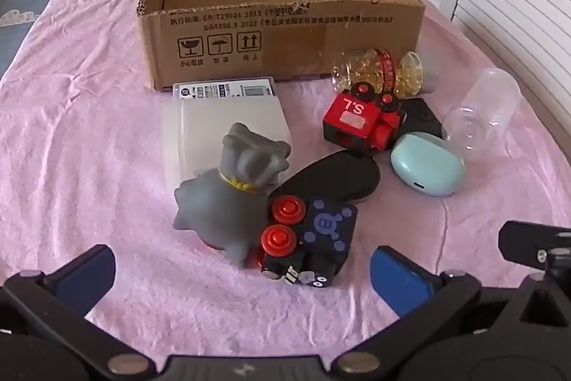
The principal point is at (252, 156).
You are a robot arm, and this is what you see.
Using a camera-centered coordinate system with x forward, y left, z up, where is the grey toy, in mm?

(214, 11, -26)

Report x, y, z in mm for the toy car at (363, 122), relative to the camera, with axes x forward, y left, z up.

(276, -88, 25)

